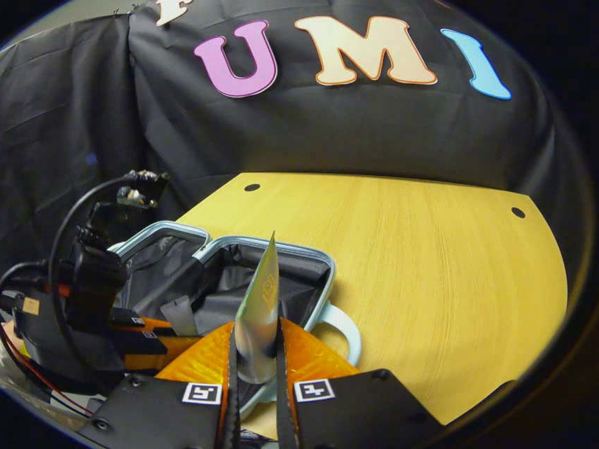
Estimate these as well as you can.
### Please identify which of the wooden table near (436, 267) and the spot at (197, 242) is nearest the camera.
The wooden table near (436, 267).

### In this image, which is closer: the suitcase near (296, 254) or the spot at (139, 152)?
The suitcase near (296, 254).

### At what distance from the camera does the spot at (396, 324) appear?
Approx. 283 mm.

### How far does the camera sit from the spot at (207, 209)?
Approx. 673 mm.

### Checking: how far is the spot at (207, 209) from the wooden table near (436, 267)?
Approx. 660 mm.

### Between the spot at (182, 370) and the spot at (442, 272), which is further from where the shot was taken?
The spot at (442, 272).

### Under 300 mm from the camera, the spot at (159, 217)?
Nope.

